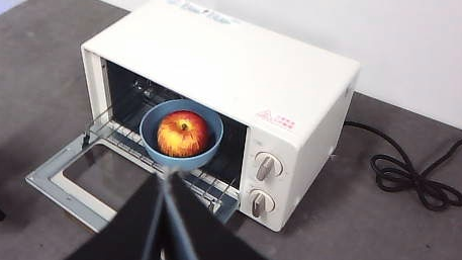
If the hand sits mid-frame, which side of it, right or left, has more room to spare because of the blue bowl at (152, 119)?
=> right
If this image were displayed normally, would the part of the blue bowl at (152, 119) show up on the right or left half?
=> left
